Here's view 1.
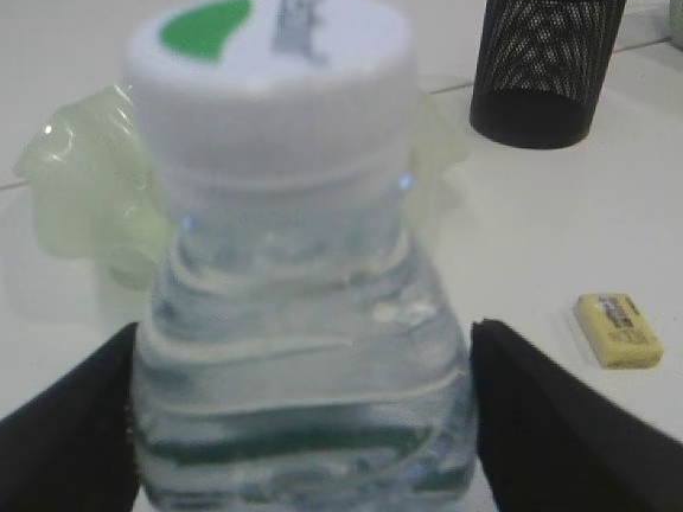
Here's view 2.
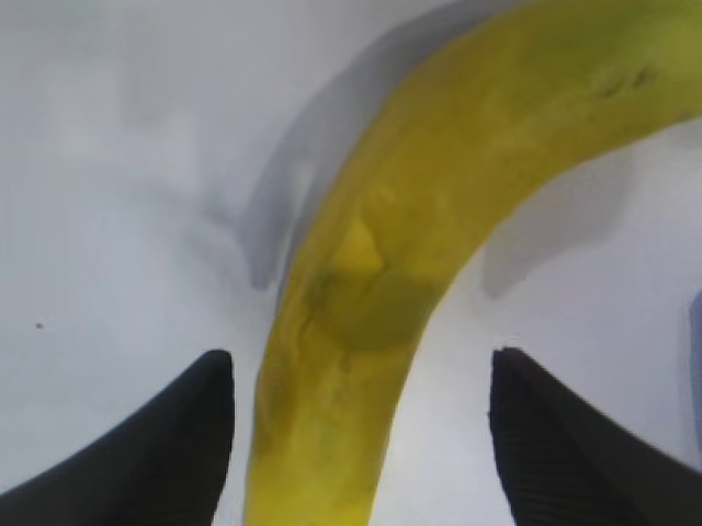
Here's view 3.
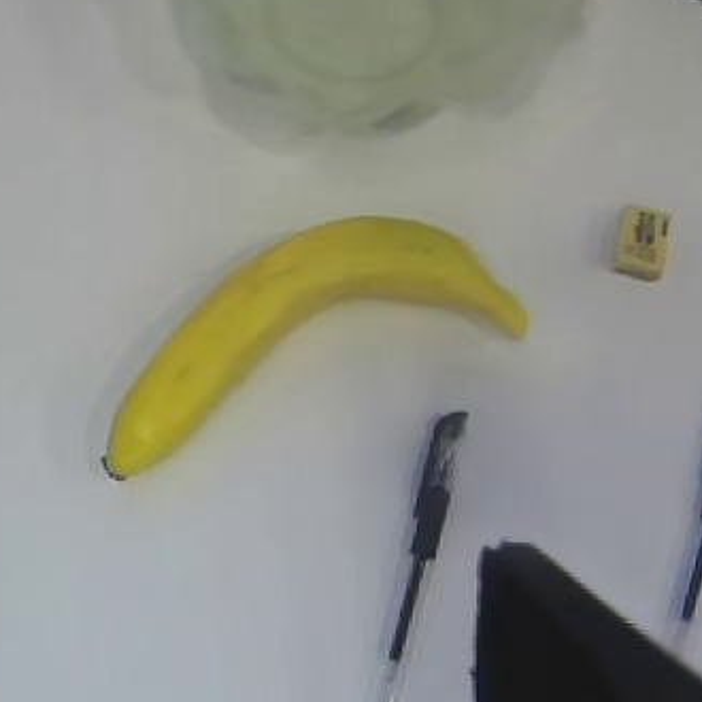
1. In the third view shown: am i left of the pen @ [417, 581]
Yes.
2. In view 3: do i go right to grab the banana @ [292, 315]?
Yes.
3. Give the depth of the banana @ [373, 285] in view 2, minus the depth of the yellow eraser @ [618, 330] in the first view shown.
-13.2 cm.
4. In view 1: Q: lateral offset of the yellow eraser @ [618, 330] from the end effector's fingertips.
Right by 12.5 cm.
